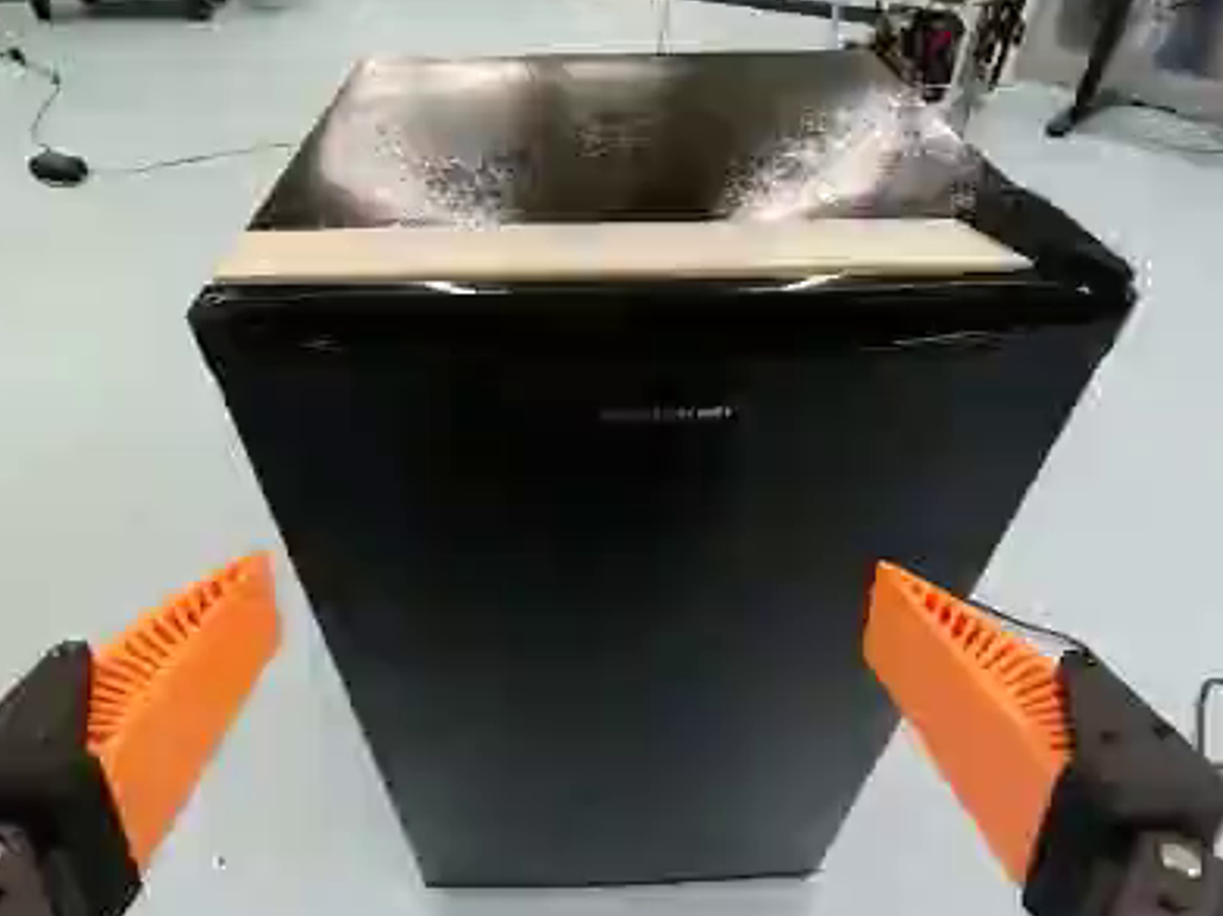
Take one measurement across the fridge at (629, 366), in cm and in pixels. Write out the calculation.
Physical size: about 79.9 cm
Endpoints: (387, 793), (810, 48)
Size in pixels = sqrt((810 - 387)^2 + (793 - 48)^2) = 857 px
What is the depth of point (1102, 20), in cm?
283.5
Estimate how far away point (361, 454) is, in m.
0.43
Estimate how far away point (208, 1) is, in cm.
401.5
